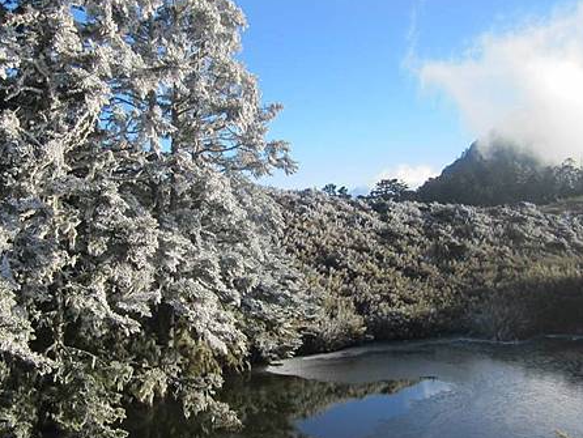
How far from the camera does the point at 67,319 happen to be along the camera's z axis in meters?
10.7

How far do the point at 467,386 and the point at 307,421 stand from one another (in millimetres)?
4647

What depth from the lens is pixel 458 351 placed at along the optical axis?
60.4ft

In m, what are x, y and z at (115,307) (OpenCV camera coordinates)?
(-3.64, 1.84, 10.60)

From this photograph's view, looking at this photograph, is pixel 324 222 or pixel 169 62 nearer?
pixel 169 62

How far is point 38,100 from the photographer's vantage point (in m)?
10.1

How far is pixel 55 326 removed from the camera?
10.2 m

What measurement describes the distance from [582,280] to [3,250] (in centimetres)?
2091

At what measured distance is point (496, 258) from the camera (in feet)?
90.1

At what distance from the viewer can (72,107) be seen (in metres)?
9.95

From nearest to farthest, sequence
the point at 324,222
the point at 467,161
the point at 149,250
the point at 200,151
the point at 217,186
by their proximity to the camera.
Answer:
the point at 149,250, the point at 217,186, the point at 200,151, the point at 324,222, the point at 467,161

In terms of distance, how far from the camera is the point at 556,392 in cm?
1278

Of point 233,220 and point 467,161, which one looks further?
point 467,161

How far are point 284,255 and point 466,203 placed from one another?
42591 mm

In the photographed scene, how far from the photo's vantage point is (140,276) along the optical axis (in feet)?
33.6

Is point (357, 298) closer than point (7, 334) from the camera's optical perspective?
No

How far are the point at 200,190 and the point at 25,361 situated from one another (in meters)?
5.16

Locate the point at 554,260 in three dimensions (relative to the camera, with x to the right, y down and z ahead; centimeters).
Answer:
(1238, 200, 2558)

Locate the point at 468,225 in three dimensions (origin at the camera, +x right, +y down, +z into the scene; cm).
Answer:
(1088, 43, 3319)

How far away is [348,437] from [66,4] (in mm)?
9916

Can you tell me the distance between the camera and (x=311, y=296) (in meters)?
19.1

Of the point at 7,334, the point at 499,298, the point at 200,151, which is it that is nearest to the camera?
the point at 7,334

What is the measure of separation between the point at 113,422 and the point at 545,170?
197 feet
